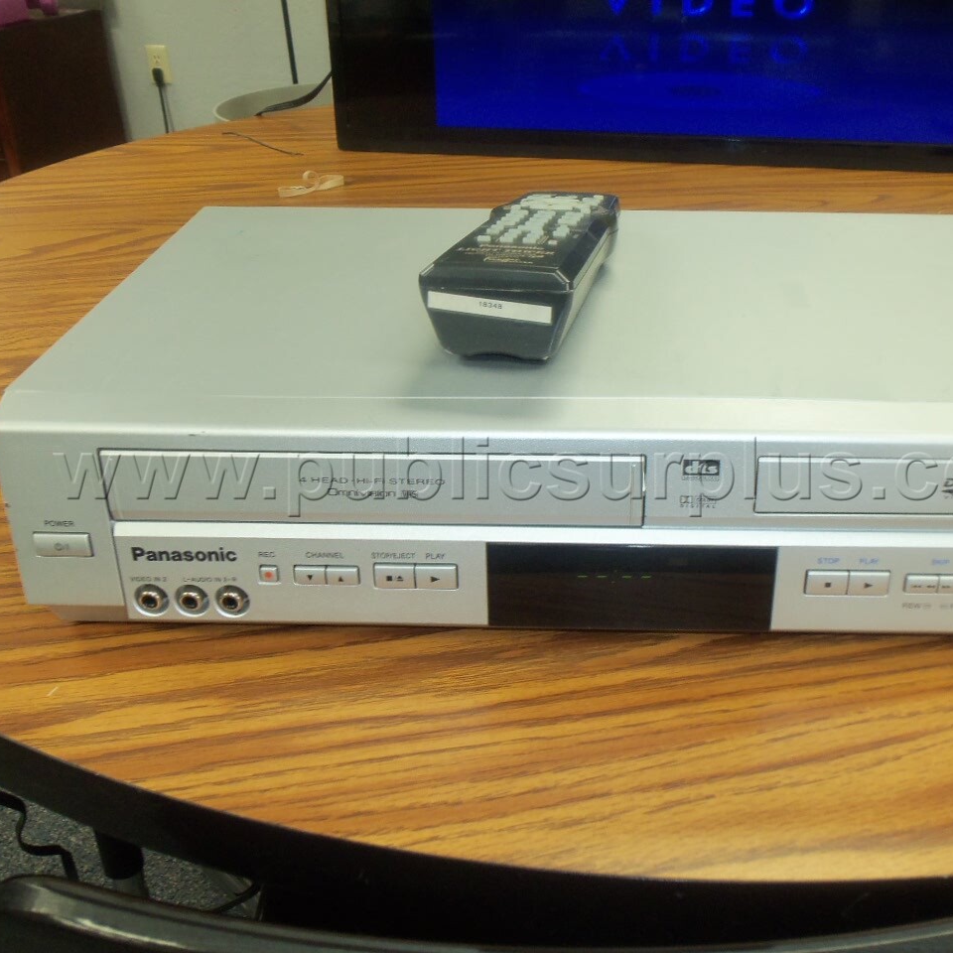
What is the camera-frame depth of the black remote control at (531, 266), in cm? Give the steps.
Opposite edges: (419, 272), (600, 271)
Actual size parallel to the image plane ≈ 8.1 cm
Apparent size = √((600 − 419)² + (272 − 271)²) = 181 px
Focal length ≈ 1060 px
Depth = focal length × actual size ÷ apparent size = 1060 × 8.1 ÷ 181 = 47.4 cm
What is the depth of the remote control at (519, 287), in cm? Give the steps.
Opposite edges: (420, 272), (601, 271)
Actual size parallel to the image plane ≈ 8.1 cm
Apparent size = √((601 − 420)² + (272 − 271)²) = 181 px
Depth = focal length × actual size ÷ apparent size = 1060 × 8.1 ÷ 181 = 47.4 cm
